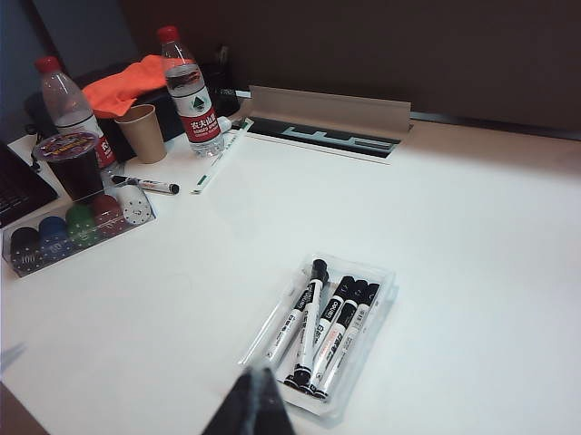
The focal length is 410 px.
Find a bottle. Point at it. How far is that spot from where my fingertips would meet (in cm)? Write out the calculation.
Where the fingertips would meet: pixel (257, 376), depth ≈ 9.6 cm
Bottle: pixel (186, 86), depth ≈ 70.3 cm
Forward = object depth − fingertip depth = 70.3 − 9.6 = 60.7 cm
Right of the fingertips ≈ -17.6 cm
Down from the fingertips ≈ -25.8 cm
Distance = √(forward² + right² + down²) = √(60.7² + (-17.6)² + (-25.8)²) = 68.3 cm
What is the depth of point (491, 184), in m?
0.585
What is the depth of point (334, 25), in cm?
72.9
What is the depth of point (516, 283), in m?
0.447
